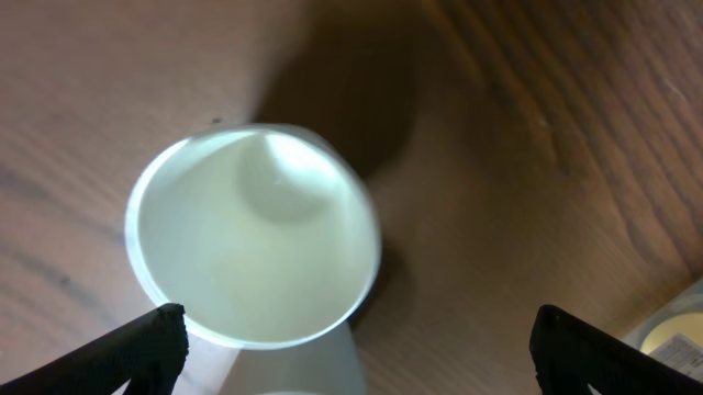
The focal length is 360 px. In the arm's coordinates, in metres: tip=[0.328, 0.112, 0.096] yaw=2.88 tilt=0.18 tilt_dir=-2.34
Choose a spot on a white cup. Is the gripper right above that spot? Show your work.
White cup: at (231, 192)
Going straight down, the gripper lands at: (336, 212)
Error right in the picture: about -0.051 m
Error up in the picture: about 0.011 m
Picture right, in the arm's axes = (cos(yaw), sin(yaw)) = (cos(2.88), sin(2.88)) = (-0.966, 0.259)
Picture up, in the arm's axes = (-sin(yaw), cos(yaw)) = (-0.259, -0.966)
Move = error right * picture right + error up * picture up = -0.051 * (-0.966, 0.259) + 0.011 * (-0.259, -0.966) = (0.046, -0.024) m
Target = tip + move = (0.328, 0.112) + (0.046, -0.024) = (0.374, 0.088) m
Length of the move = sqrt(0.046^2 + (-0.024)^2) = 0.052 m
Lined up (within 0.02 m)? 0.052 >= 0.02, so no
